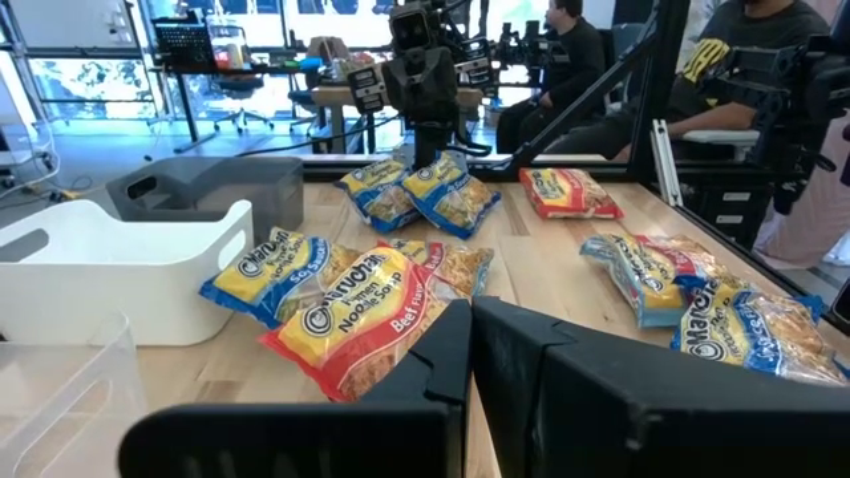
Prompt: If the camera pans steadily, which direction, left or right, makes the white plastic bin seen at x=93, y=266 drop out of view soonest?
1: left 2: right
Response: 2

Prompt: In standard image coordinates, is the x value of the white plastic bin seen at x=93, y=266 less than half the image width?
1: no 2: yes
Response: 2

